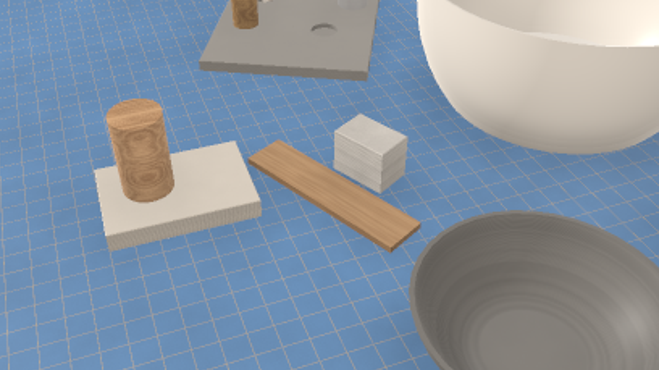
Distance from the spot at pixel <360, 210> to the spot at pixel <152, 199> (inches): 6
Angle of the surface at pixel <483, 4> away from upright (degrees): 23
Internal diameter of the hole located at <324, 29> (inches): 1
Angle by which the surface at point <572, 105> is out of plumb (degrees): 11
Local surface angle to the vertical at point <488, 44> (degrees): 2
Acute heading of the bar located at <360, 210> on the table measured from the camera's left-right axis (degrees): 43
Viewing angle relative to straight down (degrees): 49
